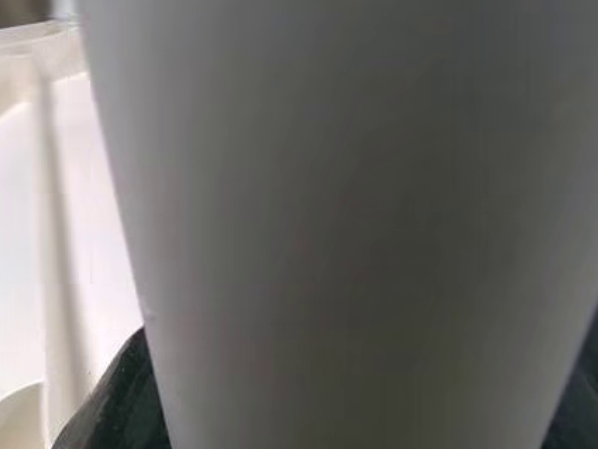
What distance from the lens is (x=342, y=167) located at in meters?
0.045

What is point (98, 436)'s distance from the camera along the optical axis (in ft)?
0.193

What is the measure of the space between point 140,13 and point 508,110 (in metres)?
0.029

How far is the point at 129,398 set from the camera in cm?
6.3

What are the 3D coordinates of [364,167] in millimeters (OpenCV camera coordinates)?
(5, -4, 45)

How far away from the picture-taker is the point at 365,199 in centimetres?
4.6

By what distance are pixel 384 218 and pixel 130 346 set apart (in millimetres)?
41

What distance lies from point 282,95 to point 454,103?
1.3 cm

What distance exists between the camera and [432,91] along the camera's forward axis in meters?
0.042

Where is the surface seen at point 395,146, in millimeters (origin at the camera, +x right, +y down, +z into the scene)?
(7, -6, 44)

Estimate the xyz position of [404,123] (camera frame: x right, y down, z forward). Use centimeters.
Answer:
(0.8, -0.7, 4.3)

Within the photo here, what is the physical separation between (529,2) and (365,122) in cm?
1.3

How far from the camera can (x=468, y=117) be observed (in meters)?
0.043

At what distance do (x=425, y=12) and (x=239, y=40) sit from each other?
0.043ft

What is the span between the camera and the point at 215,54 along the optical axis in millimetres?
43

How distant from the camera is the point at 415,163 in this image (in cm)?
4.5

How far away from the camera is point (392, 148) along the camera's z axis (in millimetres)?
44
